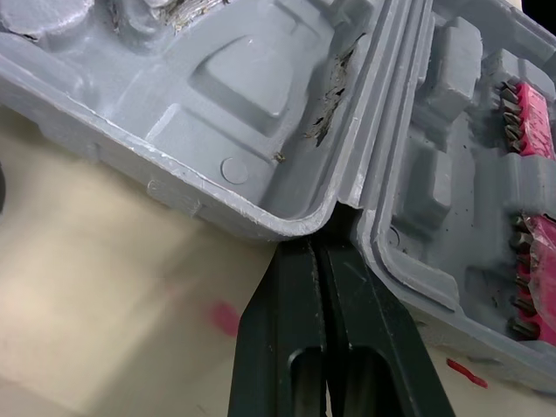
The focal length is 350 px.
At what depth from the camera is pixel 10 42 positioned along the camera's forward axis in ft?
0.225

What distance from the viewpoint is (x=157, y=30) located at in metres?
0.096

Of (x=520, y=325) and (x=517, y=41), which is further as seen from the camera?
(x=517, y=41)

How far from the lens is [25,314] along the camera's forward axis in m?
0.067

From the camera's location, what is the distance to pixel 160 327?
75 millimetres

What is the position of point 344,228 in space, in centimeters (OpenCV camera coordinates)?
(1.6, 0.5, 8.4)

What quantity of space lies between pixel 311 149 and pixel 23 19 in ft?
0.242

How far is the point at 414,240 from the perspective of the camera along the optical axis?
4.27 inches

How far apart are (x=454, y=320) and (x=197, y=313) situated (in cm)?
6.2

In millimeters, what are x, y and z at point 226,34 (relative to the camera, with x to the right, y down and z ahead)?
(-17, -57, 112)

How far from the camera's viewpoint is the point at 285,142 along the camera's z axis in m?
0.106

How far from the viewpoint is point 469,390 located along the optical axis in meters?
0.097

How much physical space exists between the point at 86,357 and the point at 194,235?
1.33 inches

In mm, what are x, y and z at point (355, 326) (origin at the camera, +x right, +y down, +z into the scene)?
(13, 20, 58)

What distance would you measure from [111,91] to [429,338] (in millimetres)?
108

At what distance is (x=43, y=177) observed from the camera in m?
0.077

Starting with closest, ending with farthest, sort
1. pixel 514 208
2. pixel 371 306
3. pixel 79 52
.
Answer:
pixel 371 306 < pixel 79 52 < pixel 514 208

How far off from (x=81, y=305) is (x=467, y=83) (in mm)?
153

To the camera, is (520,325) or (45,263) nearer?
(45,263)

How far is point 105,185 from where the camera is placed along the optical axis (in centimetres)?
8.2

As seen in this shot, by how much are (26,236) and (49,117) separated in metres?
0.026

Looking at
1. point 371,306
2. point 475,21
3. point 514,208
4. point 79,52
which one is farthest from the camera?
point 475,21

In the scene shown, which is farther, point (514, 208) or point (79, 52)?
point (514, 208)
